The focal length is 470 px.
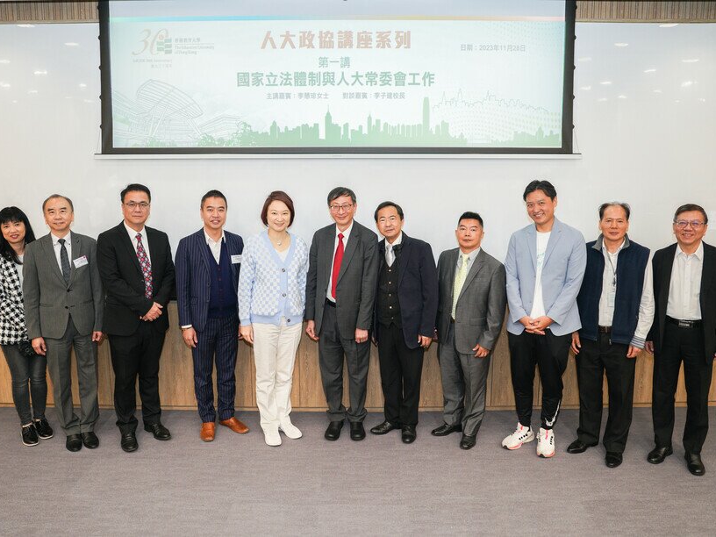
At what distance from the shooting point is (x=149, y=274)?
319 centimetres

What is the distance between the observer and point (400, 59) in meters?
3.67

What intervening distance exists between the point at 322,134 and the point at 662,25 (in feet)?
9.15

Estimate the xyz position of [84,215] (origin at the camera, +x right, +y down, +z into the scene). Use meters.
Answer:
(-2.21, -0.43, 3.80)

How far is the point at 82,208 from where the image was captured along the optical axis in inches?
149

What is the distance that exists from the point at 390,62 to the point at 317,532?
322 centimetres

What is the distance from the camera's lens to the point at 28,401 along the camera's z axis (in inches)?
131

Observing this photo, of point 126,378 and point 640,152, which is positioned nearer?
point 126,378

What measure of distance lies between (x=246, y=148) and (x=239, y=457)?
2279 mm

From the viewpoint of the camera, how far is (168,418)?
371cm

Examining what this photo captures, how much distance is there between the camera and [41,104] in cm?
371

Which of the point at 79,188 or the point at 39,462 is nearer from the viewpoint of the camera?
the point at 39,462

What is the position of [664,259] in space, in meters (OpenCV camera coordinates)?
(1.90, -0.06, 2.97)

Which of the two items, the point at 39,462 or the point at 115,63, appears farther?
the point at 115,63

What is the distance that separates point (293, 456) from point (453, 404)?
3.90ft

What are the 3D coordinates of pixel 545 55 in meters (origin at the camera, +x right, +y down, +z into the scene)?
(1.45, -1.65, 3.70)

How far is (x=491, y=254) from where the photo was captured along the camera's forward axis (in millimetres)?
3867

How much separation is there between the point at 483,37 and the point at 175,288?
298cm

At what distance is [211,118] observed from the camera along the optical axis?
146 inches

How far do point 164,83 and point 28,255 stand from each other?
1619 mm

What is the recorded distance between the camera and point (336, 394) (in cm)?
341
